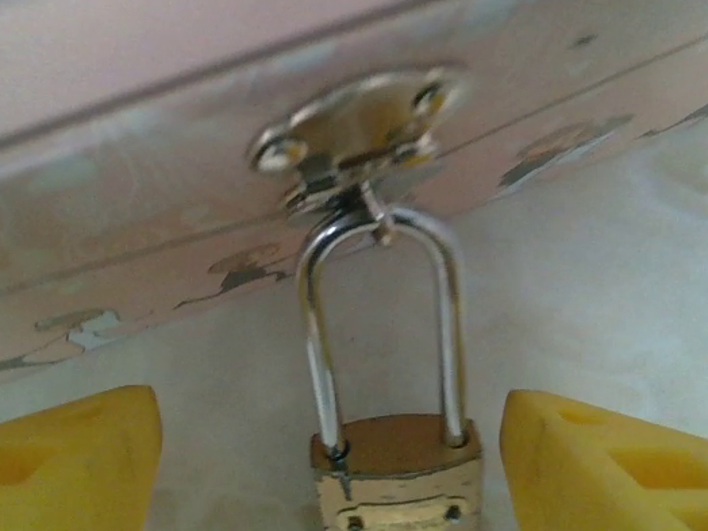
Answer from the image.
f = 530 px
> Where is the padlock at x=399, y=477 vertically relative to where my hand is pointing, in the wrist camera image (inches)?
0.2 inches down in the wrist view.
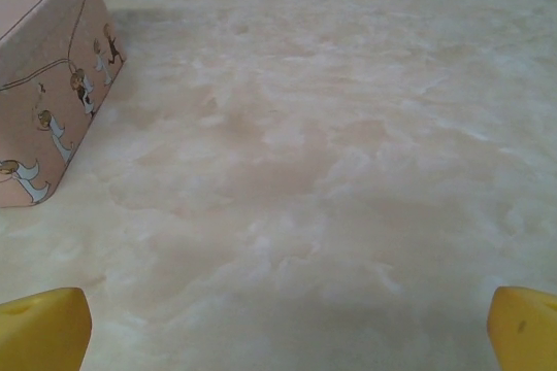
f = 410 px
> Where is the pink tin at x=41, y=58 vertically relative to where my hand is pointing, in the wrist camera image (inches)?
0.8 inches up in the wrist view.
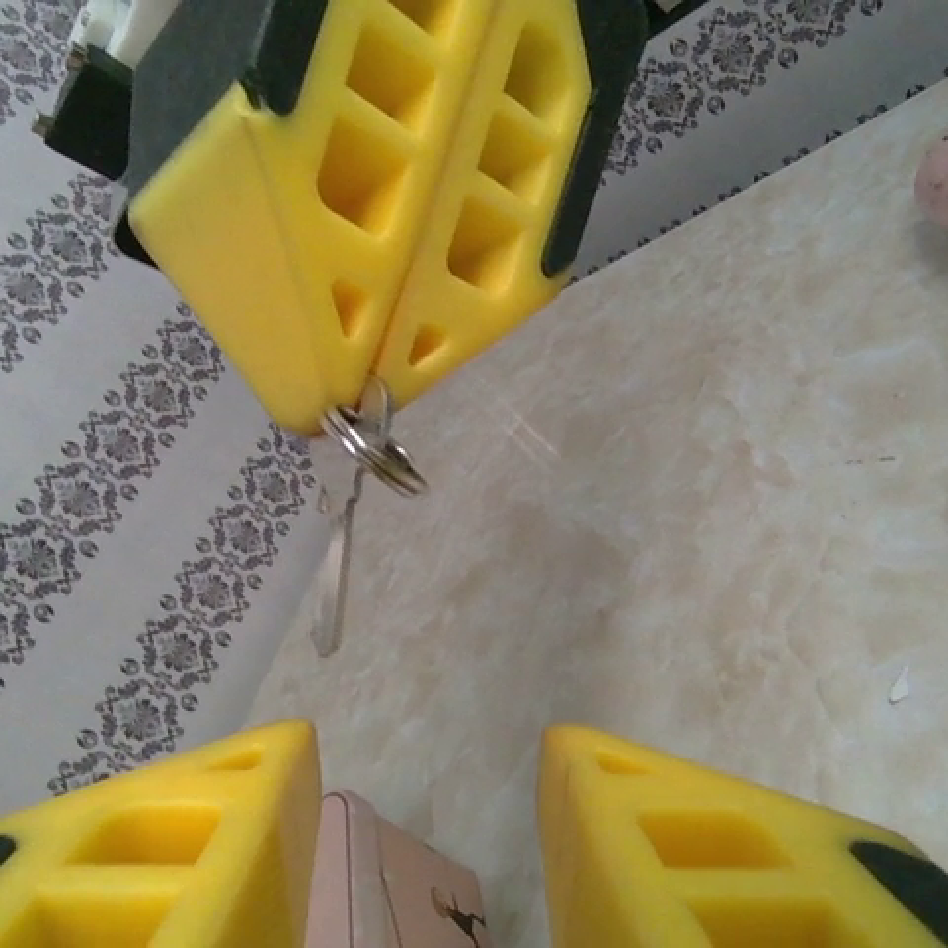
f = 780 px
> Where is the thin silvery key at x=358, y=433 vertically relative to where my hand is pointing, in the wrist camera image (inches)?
1.4 inches up in the wrist view.
